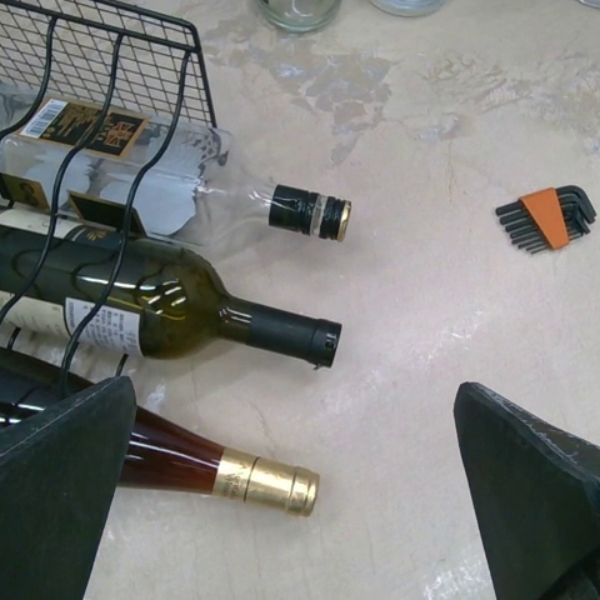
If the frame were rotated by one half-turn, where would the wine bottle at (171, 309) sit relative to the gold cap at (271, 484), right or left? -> Right
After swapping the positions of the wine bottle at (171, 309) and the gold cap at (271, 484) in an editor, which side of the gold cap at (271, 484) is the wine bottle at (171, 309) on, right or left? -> Right
